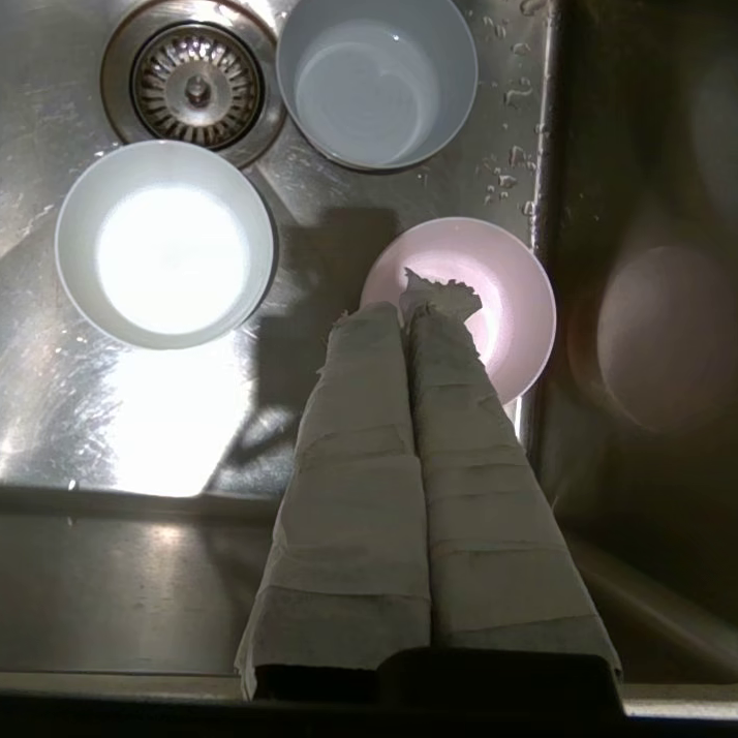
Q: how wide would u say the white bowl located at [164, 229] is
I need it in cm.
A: Approximately 12.7 cm
